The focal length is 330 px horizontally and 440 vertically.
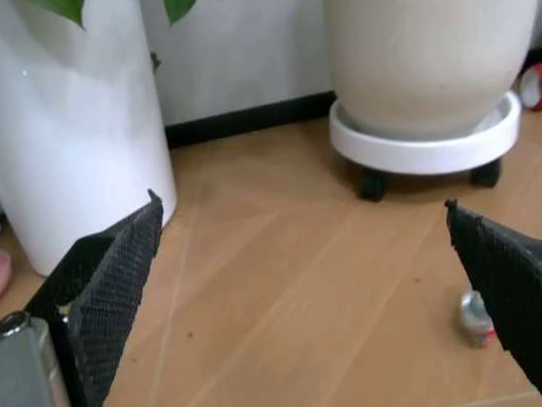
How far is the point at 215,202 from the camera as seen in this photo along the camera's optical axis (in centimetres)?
79.9

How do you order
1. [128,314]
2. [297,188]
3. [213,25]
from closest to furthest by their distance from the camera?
1. [128,314]
2. [297,188]
3. [213,25]

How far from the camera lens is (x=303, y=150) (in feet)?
3.076

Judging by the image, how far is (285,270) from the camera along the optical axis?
23.19 inches

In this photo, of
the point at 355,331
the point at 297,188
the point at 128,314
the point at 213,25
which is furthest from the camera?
the point at 213,25

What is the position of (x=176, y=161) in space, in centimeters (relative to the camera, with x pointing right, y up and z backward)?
(-29.5, 9.9, -102.2)

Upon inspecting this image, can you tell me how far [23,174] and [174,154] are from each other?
51.4 centimetres

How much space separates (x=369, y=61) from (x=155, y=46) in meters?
0.695

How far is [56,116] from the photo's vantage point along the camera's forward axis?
1.821 ft

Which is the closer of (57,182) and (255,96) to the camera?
(57,182)

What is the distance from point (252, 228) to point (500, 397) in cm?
46.3

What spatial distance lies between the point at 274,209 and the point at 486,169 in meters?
0.439

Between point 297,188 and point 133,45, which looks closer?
point 133,45

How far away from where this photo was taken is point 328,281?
0.553 metres

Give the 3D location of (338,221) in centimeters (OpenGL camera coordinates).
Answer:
(13.8, -2.8, -67.2)

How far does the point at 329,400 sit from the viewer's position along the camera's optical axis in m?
0.408

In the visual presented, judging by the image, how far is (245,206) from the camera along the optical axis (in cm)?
76.7

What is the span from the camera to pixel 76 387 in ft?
0.253

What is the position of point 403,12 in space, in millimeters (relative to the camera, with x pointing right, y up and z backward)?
(219, 236, -540)

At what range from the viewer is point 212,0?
98.0 cm

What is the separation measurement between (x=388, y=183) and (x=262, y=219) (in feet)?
0.960

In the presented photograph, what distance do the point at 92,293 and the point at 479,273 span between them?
11.7cm
